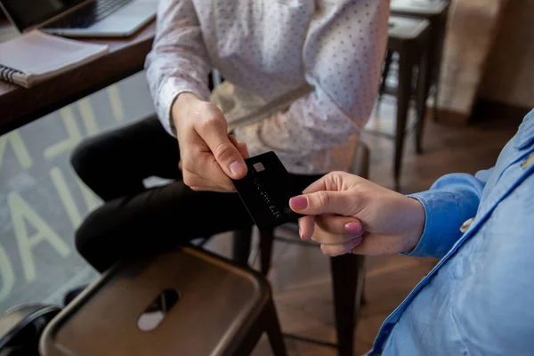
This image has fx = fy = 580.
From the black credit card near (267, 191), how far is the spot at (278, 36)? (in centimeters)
They're about 22.4cm apart.
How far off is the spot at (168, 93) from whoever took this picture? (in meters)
0.703m, roughly.
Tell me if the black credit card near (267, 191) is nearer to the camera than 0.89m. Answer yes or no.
Yes.
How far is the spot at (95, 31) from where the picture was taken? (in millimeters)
Depth: 804mm.
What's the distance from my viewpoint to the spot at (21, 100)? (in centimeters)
It's roughly 67.4cm from the lens.
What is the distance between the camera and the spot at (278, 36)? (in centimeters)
Roughly 71.3cm from the viewpoint.
